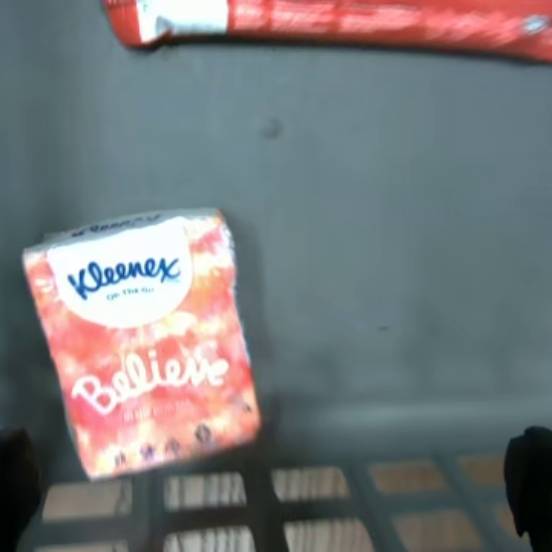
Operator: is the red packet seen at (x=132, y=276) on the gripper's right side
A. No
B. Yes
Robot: A.
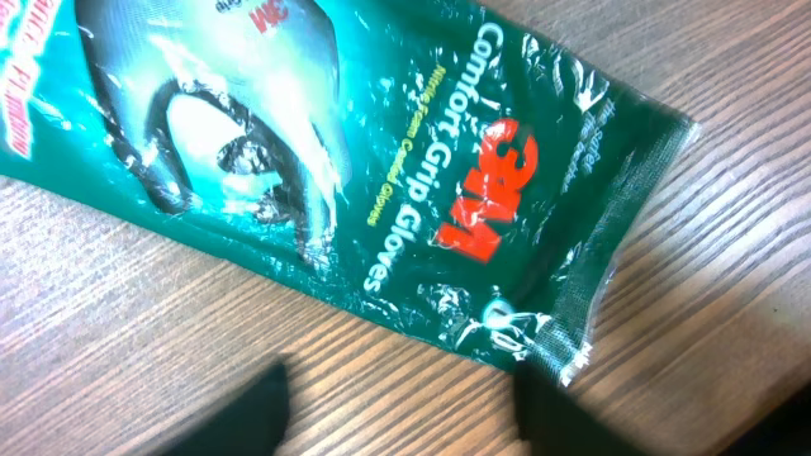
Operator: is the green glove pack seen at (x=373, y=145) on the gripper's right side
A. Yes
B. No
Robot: B.
